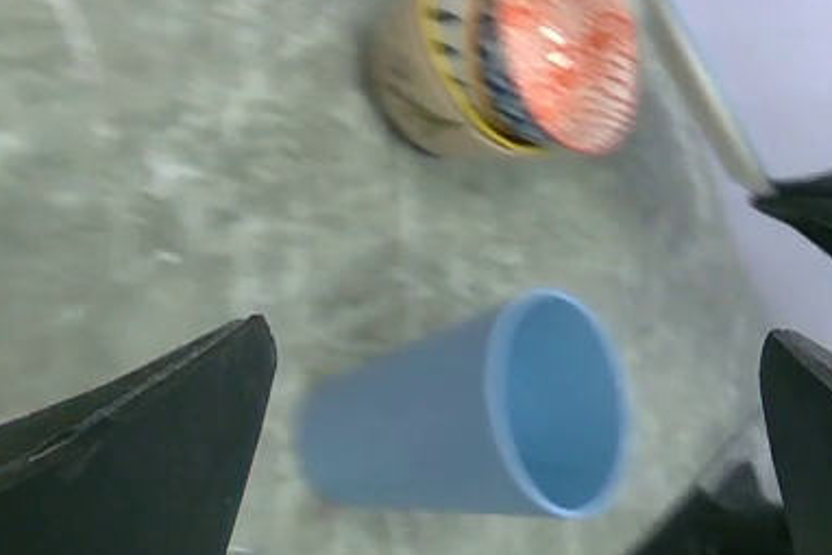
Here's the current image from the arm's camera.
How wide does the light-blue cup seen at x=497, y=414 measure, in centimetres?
7.3 centimetres
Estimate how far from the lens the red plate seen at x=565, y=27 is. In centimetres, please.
48.5 centimetres
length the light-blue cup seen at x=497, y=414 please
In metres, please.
0.141 metres
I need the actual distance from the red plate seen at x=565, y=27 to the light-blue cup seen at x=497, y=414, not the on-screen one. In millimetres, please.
265 millimetres
